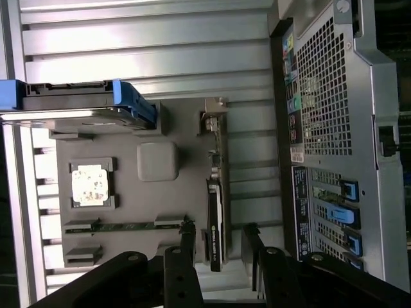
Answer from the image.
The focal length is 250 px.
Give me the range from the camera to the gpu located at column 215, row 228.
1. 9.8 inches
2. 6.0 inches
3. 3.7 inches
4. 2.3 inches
1.
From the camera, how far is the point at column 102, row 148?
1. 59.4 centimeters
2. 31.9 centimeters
2.
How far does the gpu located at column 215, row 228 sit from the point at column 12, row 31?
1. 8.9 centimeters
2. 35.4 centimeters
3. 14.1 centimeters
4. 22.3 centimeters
2.
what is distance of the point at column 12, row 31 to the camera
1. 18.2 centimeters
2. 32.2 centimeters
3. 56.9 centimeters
2.
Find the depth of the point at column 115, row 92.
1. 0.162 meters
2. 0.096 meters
1.
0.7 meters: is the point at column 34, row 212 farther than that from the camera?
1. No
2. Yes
1.
